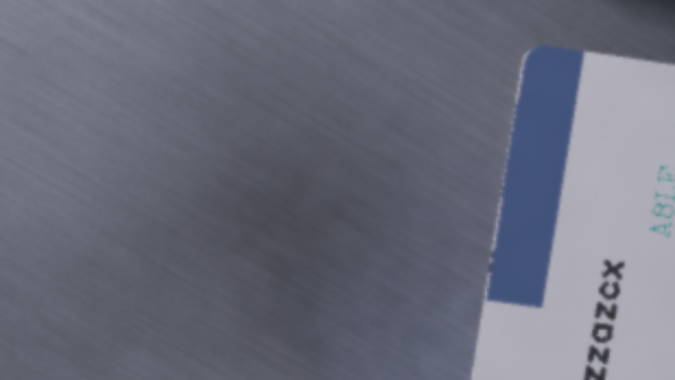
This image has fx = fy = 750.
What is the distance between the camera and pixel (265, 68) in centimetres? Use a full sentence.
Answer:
The range from the camera to pixel (265, 68) is 12.1 cm.
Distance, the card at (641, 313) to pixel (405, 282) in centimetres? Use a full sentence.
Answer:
The distance from the card at (641, 313) to pixel (405, 282) is 4.0 cm.
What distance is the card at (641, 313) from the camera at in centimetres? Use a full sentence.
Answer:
The camera's distance to the card at (641, 313) comes out to 13.0 cm.
